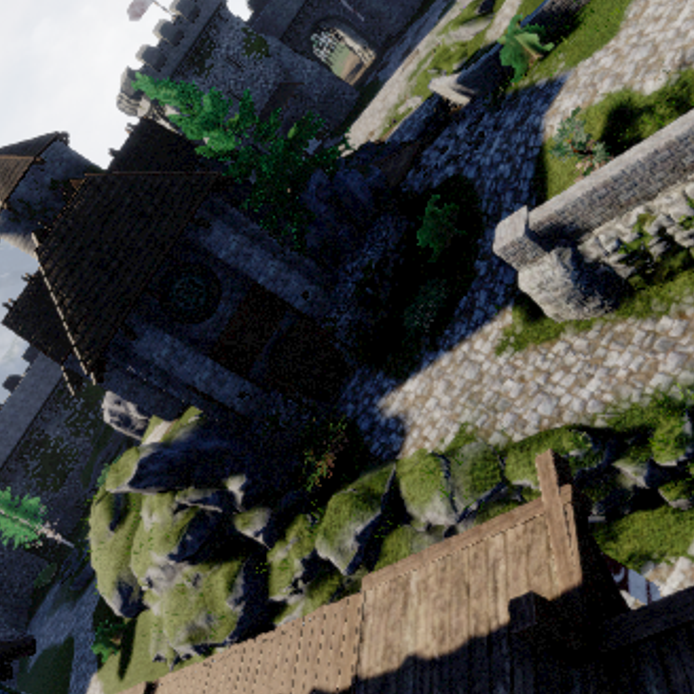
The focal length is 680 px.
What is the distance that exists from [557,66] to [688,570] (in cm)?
1346

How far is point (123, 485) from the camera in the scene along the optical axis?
2151cm

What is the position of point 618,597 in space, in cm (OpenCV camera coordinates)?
(318, 289, 847)

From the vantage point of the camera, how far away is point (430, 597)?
9.93 m

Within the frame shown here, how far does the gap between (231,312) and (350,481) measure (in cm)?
643

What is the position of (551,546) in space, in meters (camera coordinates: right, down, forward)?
(2.45, 2.36, 8.60)

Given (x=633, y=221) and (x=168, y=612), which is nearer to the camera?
(x=633, y=221)

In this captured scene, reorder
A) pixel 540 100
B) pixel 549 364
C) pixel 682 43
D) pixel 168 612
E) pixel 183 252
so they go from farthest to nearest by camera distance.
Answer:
pixel 168 612, pixel 183 252, pixel 540 100, pixel 549 364, pixel 682 43

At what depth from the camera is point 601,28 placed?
59.0ft

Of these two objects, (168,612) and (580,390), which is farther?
(168,612)

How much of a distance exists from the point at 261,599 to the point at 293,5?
179 ft

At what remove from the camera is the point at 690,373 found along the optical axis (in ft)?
47.1

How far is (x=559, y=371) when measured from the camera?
16717mm

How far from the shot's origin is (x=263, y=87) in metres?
56.9

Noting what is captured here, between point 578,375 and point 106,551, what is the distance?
2085 cm

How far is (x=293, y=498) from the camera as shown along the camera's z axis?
20969 millimetres

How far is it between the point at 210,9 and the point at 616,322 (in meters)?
50.0

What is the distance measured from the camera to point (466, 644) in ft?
29.5

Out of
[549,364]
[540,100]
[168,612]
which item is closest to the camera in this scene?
[549,364]

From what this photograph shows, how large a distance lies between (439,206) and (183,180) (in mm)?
8221

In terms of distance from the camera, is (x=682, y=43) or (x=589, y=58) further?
(x=589, y=58)

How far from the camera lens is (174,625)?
22836mm

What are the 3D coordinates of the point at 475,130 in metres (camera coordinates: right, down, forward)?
(4.17, -7.18, 21.68)
